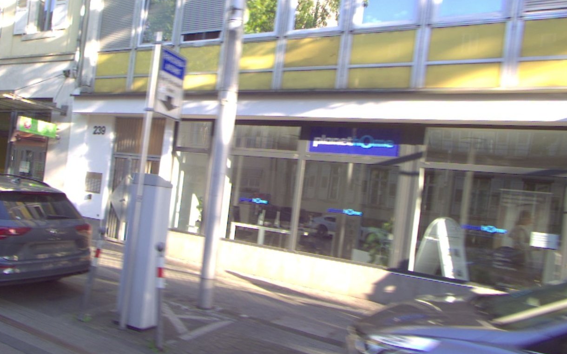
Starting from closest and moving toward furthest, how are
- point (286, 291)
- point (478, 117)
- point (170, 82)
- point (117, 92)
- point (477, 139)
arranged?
point (170, 82)
point (478, 117)
point (286, 291)
point (477, 139)
point (117, 92)

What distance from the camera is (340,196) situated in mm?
14707

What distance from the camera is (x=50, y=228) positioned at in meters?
5.25

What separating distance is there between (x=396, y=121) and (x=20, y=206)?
6.00m

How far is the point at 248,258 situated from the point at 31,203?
15.4ft

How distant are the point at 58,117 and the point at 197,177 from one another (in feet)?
13.8

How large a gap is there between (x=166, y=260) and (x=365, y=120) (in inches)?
196

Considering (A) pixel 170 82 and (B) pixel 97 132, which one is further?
(B) pixel 97 132

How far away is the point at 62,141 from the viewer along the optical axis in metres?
11.6

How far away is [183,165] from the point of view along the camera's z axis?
1068 cm

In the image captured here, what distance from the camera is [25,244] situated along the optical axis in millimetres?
4926

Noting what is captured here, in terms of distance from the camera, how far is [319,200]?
15.0 meters

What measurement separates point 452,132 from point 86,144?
27.8 ft

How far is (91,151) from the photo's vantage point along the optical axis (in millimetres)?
11318

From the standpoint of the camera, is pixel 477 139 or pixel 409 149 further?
pixel 477 139

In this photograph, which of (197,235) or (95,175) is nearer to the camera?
(197,235)

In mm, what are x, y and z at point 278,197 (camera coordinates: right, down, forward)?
(-189, 639, 14680)

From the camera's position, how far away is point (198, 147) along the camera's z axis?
11.2 metres

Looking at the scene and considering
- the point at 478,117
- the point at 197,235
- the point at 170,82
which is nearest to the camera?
the point at 170,82

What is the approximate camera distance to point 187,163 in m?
10.8

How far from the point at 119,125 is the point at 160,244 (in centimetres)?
760

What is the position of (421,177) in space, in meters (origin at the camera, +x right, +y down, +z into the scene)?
(2.31, 0.02, 8.18)

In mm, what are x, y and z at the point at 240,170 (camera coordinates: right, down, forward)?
(-1156, -171, 12339)
